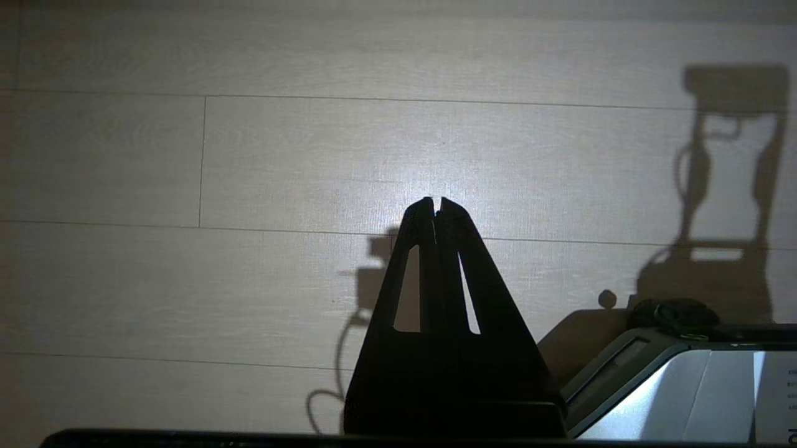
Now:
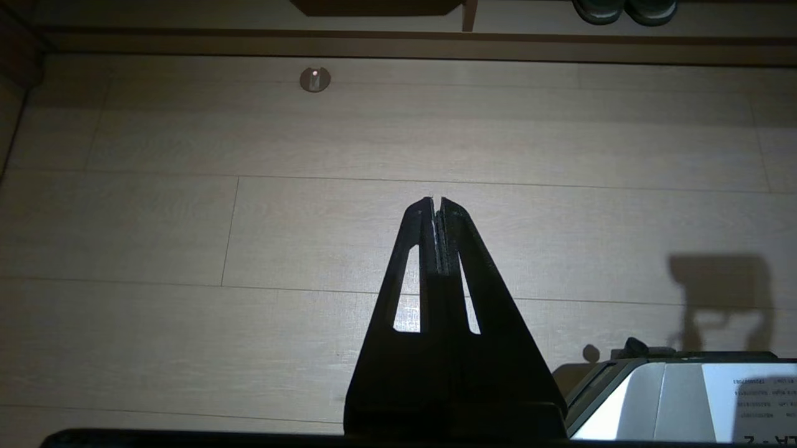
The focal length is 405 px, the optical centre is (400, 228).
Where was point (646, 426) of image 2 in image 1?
[678, 417]
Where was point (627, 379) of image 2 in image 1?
[663, 368]
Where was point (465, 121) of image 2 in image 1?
[480, 21]
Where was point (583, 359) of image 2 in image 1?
[598, 305]
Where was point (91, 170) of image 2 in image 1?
[26, 89]
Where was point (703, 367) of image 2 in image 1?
[755, 355]
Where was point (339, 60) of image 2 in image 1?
out of view
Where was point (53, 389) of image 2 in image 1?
[36, 337]
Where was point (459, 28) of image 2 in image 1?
out of view
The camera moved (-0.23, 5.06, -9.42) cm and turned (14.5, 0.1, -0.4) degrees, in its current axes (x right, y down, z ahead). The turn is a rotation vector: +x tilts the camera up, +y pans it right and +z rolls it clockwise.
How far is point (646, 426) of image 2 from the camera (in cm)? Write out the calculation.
Same point in image 1: (678, 417)
Lens distortion: small
Corrected for the turn = (678, 417) rotated by (-14.5, -0.1, 0.4) degrees = (724, 564)
Shift in y = 564 - 426 = 138 px
Pixels from centre = 564 - 228 = 336 px
Depth = (focal length * move down - pixels from centre * move ahead) / shift = (405 * 5.06 - 336 * (-9.42)) / 138 = (2049.3 - (-3165.12)) / 138 = 5214.42 / 138 = 37.8 cm
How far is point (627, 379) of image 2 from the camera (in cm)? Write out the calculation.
Same point in image 1: (663, 368)
Lens distortion: small
Corrected for the turn = (663, 368) rotated by (-14.5, -0.1, 0.4) degrees = (696, 499)
Shift in y = 499 - 379 = 120 px
Pixels from centre = 499 - 228 = 271 px
Depth = (focal length * move down - pixels from centre * move ahead) / shift = (405 * 5.06 - 271 * (-9.42)) / 120 = (2049.3 - (-2552.82)) / 120 = 4602.12 / 120 = 38.4 cm
